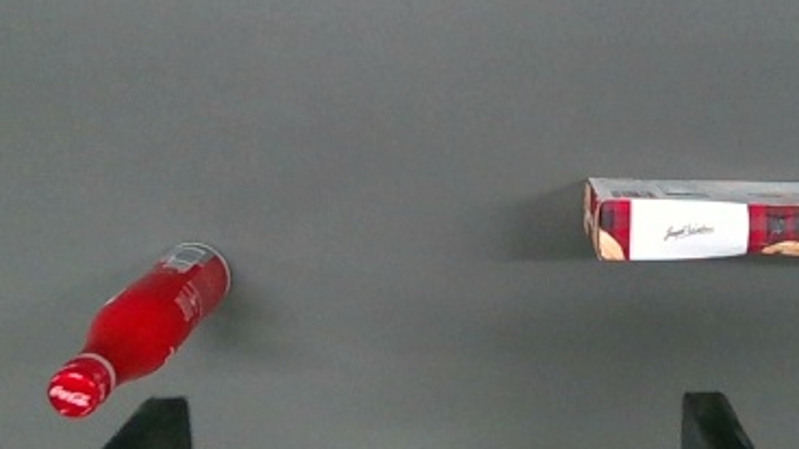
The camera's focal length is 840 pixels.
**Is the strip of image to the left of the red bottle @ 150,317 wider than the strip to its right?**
no

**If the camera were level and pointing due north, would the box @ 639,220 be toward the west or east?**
east

